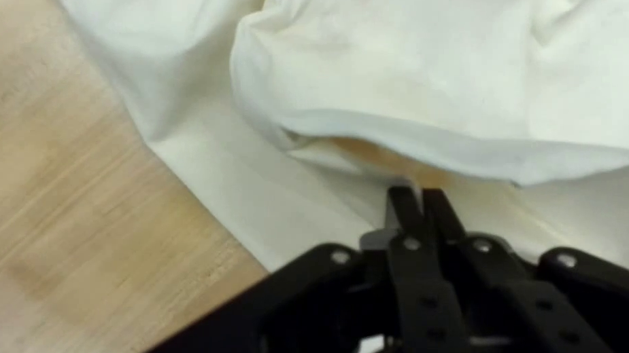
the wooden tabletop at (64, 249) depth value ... 26 cm
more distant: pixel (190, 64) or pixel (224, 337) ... pixel (190, 64)
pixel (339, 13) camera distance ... 25 cm
